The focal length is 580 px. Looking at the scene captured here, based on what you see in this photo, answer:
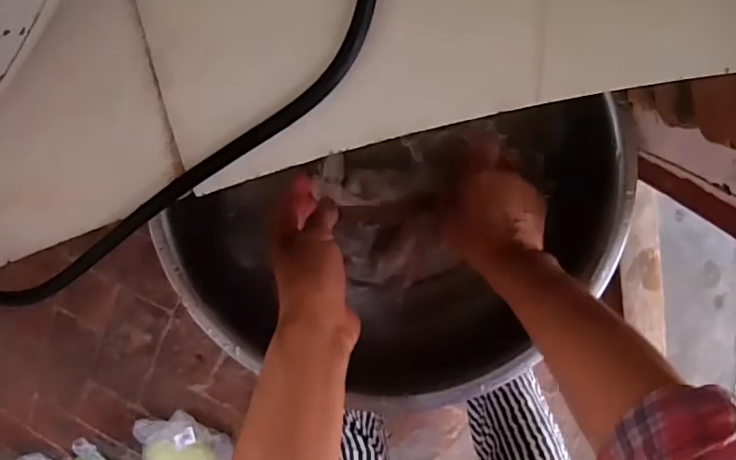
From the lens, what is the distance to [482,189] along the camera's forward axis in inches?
17.00

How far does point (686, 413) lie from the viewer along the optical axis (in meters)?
0.24

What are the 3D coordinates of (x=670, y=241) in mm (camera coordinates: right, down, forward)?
(537, 7, 926)

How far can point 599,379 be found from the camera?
1.023 feet

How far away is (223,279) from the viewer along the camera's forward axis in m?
0.49

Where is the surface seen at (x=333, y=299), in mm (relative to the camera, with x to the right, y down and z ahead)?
(-22, 44, 367)

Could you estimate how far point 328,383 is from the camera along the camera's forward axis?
1.115ft

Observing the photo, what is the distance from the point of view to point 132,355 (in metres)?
1.05

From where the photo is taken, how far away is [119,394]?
3.528 ft

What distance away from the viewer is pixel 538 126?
45.5 cm

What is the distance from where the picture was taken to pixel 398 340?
0.51m
